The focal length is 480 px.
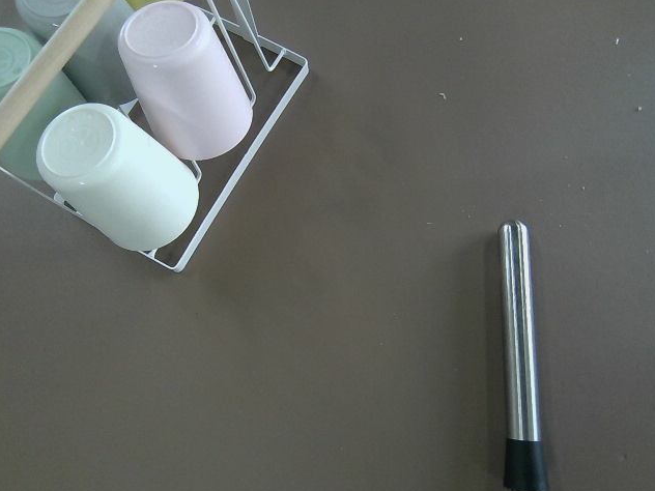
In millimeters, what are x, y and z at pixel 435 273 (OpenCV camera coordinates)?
(92, 24, 409)

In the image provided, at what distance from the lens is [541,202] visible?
1.380 feet

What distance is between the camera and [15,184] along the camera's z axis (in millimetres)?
445

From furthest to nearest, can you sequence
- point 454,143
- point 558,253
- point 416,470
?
point 454,143
point 558,253
point 416,470

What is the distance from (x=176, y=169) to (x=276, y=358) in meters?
0.174

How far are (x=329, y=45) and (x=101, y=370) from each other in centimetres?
35.9

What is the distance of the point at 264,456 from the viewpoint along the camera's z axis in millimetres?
380

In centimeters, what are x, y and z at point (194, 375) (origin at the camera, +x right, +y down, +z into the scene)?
(-11.0, 10.7, 39.7)

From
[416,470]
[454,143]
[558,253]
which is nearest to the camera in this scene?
[416,470]

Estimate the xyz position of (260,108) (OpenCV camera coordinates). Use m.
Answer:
(-0.062, -0.128, 0.452)

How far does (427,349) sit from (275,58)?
30.4 centimetres

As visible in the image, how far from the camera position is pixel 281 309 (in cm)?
40.7

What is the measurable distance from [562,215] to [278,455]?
0.311 m

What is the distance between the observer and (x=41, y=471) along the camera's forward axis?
15.09 inches

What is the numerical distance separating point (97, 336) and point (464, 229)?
326mm

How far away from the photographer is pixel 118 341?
1.333ft

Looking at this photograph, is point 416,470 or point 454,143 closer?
point 416,470

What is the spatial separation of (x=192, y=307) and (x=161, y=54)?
209 mm

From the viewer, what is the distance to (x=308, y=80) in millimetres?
459

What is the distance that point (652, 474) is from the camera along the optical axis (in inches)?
14.36

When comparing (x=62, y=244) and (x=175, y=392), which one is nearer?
(x=175, y=392)

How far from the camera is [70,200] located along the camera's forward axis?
0.911 feet

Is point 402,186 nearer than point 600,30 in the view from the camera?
Yes
